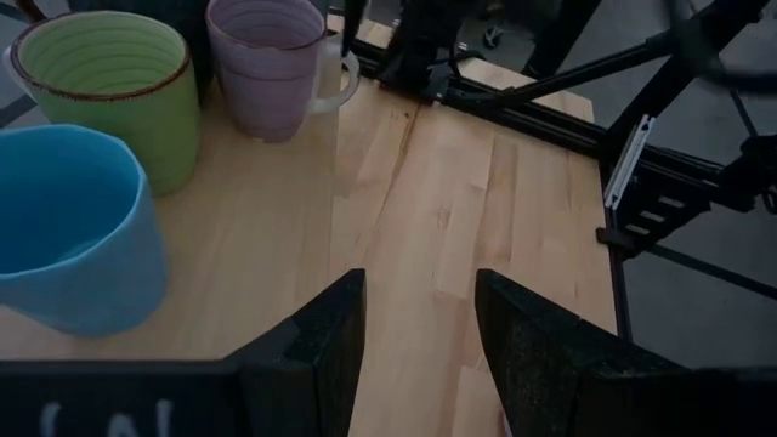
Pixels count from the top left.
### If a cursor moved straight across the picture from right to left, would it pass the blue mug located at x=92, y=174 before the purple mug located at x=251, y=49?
No.

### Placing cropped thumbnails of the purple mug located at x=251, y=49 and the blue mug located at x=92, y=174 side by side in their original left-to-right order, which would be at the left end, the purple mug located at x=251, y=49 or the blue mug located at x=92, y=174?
The blue mug.

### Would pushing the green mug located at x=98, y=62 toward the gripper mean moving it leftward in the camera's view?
No.

